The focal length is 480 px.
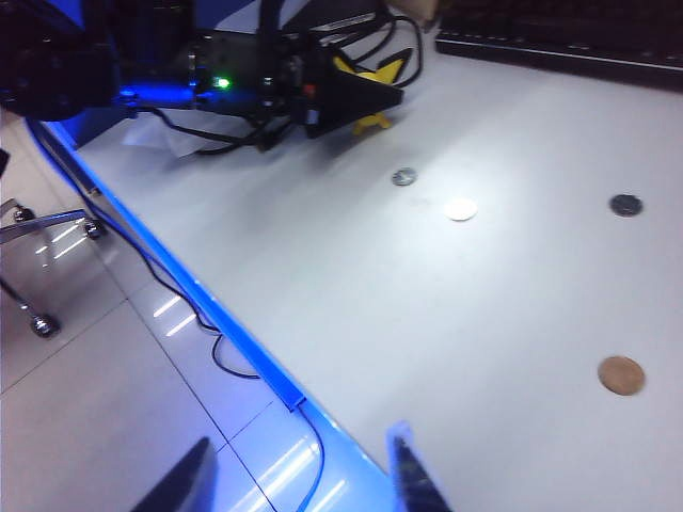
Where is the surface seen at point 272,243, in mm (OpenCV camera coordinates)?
(-56, -8, 359)

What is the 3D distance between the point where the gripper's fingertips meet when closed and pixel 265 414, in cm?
106.6

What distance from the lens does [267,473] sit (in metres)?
1.013

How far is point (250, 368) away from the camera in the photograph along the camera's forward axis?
118.2cm

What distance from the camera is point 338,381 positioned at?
0.908ft

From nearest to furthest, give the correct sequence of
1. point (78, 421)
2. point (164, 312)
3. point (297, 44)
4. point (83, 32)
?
point (83, 32), point (297, 44), point (78, 421), point (164, 312)

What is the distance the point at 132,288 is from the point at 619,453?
1.466m

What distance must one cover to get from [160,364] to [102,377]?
0.164m

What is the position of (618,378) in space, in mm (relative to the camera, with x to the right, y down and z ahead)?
(133, 61, 240)

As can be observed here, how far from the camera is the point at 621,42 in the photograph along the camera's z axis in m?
0.359

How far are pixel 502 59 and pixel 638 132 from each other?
0.140 meters

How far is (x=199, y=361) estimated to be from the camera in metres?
1.234

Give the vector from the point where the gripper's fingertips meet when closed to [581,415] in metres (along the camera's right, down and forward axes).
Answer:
(0.121, 0.040, 0.138)

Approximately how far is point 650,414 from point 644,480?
0.102ft

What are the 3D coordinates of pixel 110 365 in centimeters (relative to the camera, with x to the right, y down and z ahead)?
(-63.1, 29.5, 129.8)

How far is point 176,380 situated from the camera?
1215mm

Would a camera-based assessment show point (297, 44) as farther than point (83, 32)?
Yes

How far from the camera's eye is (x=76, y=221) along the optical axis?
5.783ft

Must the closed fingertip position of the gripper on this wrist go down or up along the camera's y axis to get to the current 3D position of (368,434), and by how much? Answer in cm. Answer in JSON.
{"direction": "down", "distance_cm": 5.7}

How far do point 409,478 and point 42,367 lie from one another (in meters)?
1.559

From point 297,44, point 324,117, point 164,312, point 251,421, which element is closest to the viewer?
point 297,44

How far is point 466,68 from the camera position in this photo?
43.8 cm

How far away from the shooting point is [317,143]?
0.424 m

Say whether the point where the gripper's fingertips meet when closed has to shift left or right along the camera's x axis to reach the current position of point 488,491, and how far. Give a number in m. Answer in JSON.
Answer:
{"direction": "right", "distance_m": 0.073}

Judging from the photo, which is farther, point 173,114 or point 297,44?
point 173,114

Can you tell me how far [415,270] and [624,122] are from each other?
0.190m

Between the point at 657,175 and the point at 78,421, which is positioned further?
the point at 78,421
